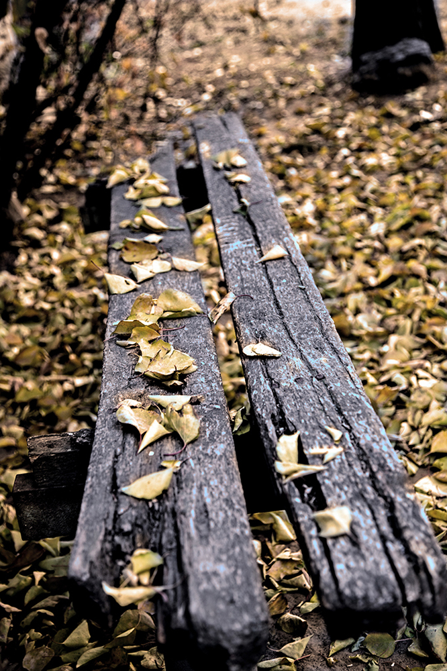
What's the straight distance from the leaf on plank located at (x=130, y=594) over to the green leaf located at (x=149, y=484)? Approx. 4.5 inches
What's the depth to the green leaf located at (x=149, y=484)? Approx. 29.2 inches
So how far away from us is pixel (x=129, y=416) in this picture? Approx. 31.9 inches
Could you estimate how far the leaf on plank located at (x=130, y=594) is from the camera? Approx. 26.2 inches
Tell me by how much pixel (x=327, y=364) is farther from the camera than pixel (x=362, y=476). Approx. 5.3 inches
